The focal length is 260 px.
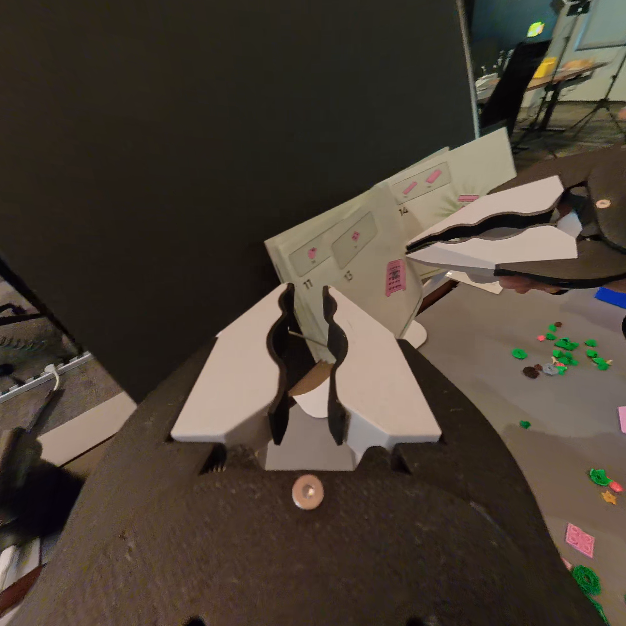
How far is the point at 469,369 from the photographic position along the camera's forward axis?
1.160ft

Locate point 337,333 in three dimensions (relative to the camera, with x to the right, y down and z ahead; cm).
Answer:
(1.0, 0.8, 10.3)

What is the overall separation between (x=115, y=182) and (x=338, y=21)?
0.641 feet

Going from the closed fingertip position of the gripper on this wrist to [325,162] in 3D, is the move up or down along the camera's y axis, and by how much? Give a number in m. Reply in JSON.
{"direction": "up", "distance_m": 0.097}

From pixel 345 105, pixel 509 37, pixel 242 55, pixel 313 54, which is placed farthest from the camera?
pixel 509 37

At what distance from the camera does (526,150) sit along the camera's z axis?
3.186 meters

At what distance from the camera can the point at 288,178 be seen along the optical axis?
6.98 inches

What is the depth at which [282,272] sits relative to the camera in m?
0.159

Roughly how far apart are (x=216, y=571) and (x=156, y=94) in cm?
18.3

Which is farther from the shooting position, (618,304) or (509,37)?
(509,37)

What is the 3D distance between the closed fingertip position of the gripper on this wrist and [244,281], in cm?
4.6

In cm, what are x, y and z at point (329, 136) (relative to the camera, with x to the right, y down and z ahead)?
(1.2, -13.0, 19.4)

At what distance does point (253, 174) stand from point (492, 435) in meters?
0.172

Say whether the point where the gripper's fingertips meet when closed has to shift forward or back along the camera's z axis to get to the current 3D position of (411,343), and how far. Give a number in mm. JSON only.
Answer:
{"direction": "forward", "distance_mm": 240}

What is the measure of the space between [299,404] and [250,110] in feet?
0.979

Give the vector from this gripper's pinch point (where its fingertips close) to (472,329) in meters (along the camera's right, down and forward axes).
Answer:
(0.245, 0.039, 0.251)

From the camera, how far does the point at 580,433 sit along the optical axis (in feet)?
0.930

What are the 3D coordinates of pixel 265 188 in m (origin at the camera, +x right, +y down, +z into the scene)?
(-0.030, -0.080, 0.169)

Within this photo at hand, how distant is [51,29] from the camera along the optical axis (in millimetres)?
107

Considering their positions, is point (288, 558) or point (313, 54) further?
point (313, 54)

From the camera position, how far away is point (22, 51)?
103mm

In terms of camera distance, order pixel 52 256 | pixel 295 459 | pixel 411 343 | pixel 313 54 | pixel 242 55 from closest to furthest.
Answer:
pixel 52 256
pixel 242 55
pixel 313 54
pixel 295 459
pixel 411 343

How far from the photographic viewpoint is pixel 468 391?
0.331m

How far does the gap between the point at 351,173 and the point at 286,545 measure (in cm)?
22.8

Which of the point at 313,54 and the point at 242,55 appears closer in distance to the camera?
the point at 242,55

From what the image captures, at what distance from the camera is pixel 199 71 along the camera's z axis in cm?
13.9
